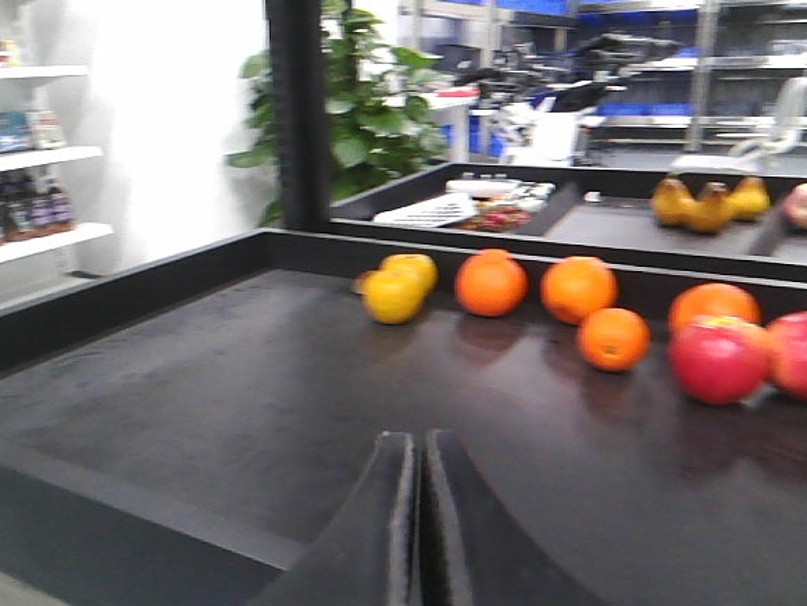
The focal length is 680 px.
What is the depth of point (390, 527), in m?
0.085
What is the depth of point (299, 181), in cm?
122.6
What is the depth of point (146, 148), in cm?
270.9
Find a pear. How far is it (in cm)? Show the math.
Location: (671, 200)
Opposite edges: (661, 223), (681, 182)
Apparent span = √((681 − 661)² + (223 − 182)²) = 46 px
Actual span ≈ 9.4 cm
Depth = focal length × actual span / apparent span = 680 × 9.4 / 46 = 139.0 cm
